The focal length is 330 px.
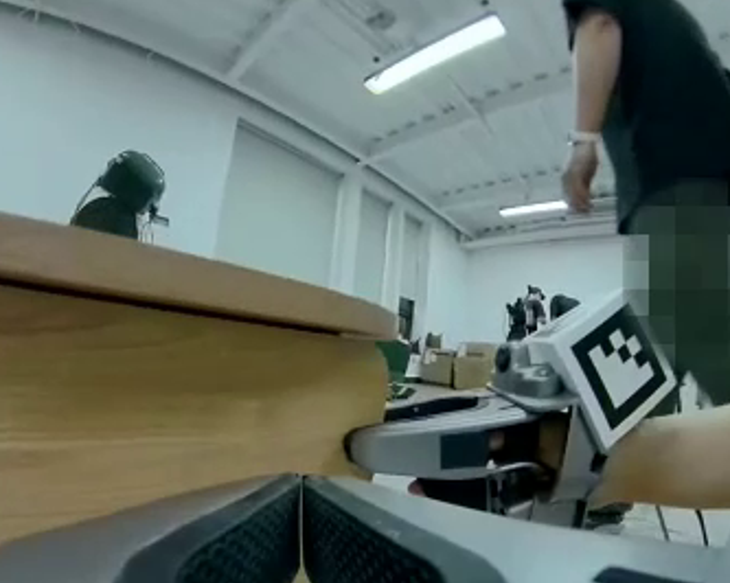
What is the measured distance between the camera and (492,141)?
11.913 ft

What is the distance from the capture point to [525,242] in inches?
213.42

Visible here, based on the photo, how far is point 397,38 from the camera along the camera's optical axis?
2.351 m

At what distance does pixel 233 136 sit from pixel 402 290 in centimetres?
310.9

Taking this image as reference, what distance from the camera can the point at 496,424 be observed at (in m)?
0.170

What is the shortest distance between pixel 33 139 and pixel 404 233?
4.474 metres

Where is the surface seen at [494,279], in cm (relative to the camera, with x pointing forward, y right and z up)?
(561.9, 219.3, 21.7)

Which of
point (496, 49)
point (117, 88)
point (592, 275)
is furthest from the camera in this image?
point (592, 275)

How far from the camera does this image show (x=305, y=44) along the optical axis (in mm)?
2430

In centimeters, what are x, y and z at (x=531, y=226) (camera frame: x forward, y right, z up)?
(526.4, 270.8, 105.4)

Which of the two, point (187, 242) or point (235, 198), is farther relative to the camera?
point (235, 198)

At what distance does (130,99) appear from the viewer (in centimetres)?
203.2

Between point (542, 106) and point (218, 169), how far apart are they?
310.8 centimetres

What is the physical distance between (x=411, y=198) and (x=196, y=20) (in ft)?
11.803

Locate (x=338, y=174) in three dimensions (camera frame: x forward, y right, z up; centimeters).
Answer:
(398.7, -29.2, 144.8)

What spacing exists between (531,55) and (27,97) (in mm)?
3863

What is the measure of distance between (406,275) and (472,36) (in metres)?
3.402

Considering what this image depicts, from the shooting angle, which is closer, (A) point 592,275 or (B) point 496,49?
(B) point 496,49

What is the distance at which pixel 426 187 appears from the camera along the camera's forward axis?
486.6 centimetres

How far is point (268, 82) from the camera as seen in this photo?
2848mm

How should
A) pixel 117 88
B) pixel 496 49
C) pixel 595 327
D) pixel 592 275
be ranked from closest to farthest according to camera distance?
pixel 595 327 < pixel 117 88 < pixel 496 49 < pixel 592 275

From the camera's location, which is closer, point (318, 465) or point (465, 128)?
point (318, 465)

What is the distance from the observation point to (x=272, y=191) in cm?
324.4
